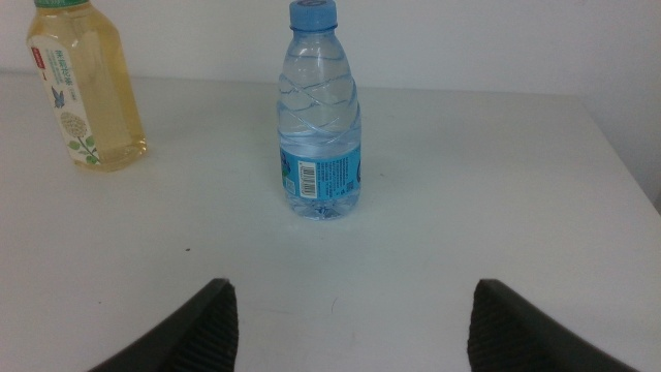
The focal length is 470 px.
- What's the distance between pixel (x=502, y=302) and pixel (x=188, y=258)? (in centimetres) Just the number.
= 29.7
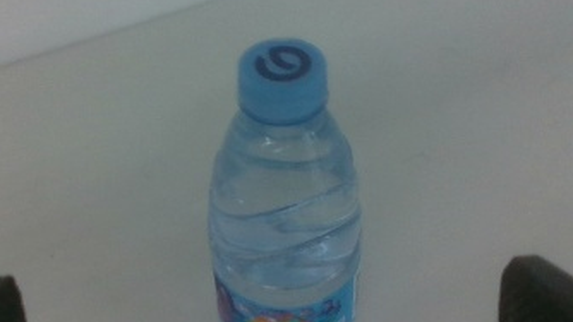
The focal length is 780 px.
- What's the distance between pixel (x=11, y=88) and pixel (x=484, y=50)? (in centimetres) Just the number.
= 33.2
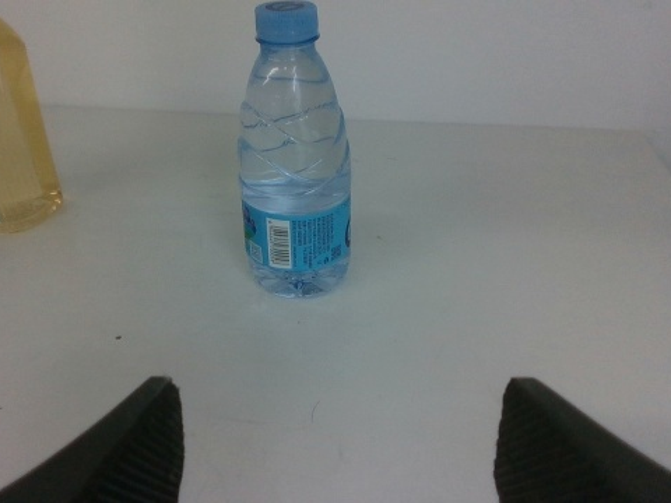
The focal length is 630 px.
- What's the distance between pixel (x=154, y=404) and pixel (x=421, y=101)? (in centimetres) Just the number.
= 56.5
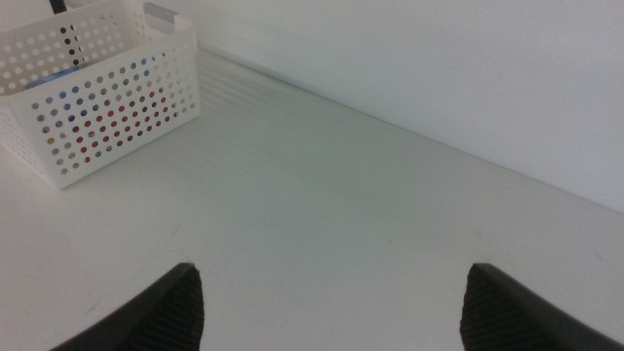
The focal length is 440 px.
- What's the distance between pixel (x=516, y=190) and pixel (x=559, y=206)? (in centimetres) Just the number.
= 5.2
